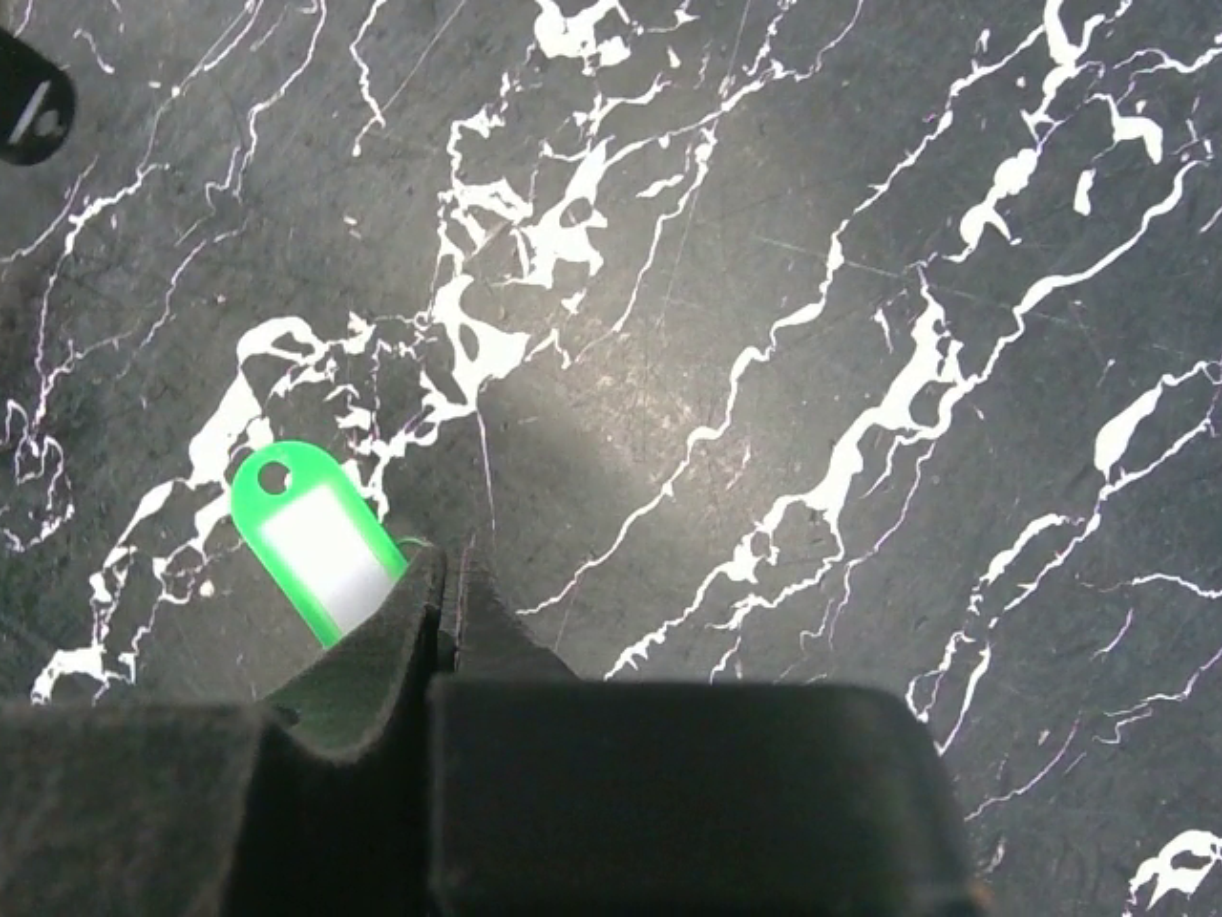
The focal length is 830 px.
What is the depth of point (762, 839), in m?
0.03
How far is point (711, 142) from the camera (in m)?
0.21
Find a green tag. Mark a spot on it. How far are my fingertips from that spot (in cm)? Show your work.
Where the fingertips would meet: at (448, 565), depth ≈ 14.9 cm
Green tag: at (317, 545), depth ≈ 15.2 cm
Ahead = object depth - fingertip depth = 15.2 - 14.9 = 0.3 cm
Right of the fingertips ≈ -2.4 cm
Down from the fingertips ≈ -0.3 cm
Distance = sqrt(ahead^2 + right^2 + down^2) = sqrt(0.3^2 + (-2.4)^2 + (-0.3)^2) = 2.4 cm
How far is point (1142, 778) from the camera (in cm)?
23.0
